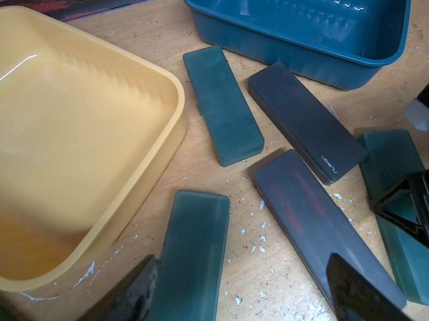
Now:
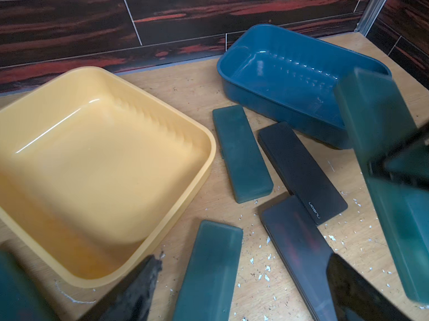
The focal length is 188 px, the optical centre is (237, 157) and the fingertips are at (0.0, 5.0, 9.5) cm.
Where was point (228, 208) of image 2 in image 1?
[211, 174]
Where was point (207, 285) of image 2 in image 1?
[190, 266]
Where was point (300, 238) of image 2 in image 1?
[301, 200]
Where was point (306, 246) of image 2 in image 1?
[309, 209]
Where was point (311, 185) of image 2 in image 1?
[321, 136]
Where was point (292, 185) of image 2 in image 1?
[298, 138]
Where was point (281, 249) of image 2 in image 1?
[278, 214]
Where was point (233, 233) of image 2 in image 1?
[217, 202]
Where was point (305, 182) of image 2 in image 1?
[313, 133]
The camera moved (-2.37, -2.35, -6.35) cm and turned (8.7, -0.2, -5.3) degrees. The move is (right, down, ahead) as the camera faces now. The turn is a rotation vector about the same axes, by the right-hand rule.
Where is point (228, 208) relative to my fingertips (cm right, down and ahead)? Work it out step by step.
Same point in image 1: (211, 174)
Lens distortion: small
With the camera's turn undone = (211, 174) rotated by (-8.7, 0.2, 5.3) degrees = (208, 201)
Disparity in x = 208 - 228 = -20 px
Pixels from centre = 208 - 237 = -29 px
Depth = (focal length * move right - pixels from centre * move ahead) / disparity = (188 * (-2.37) - (-29) * (-6.35)) / (-20) = (-445.56 - 184.15) / (-20) = -629.71 / (-20) = 31.5 cm
Right of the camera ≈ -1.4 cm
Down from the camera ≈ 8.0 cm
Offset = (right, down, depth) - fingertips = (-1.4, 8.0, 31.5) - (0.0, 5.0, 9.5) = (-1.4, 3.0, 22.0) cm
Is that point where the fingertips would close? no
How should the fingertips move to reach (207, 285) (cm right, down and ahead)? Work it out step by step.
Same point in image 1: (190, 266)
Lens distortion: small
With the camera's turn undone = (190, 266) rotated by (-8.7, 0.2, 5.3) degrees = (173, 302)
Disparity in x = 173 - 207 = -34 px
Pixels from centre = 173 - 237 = -64 px
Depth = (focal length * move right - pixels from centre * move ahead) / disparity = (188 * (-2.37) - (-64) * (-6.35)) / (-34) = (-445.56 - 406.4) / (-34) = -851.96 / (-34) = 25.1 cm
Right of the camera ≈ -3.9 cm
Down from the camera ≈ 15.9 cm
Offset = (right, down, depth) - fingertips = (-3.9, 15.9, 25.1) - (0.0, 5.0, 9.5) = (-3.9, 10.9, 15.6) cm
Is that point where the fingertips would close? no
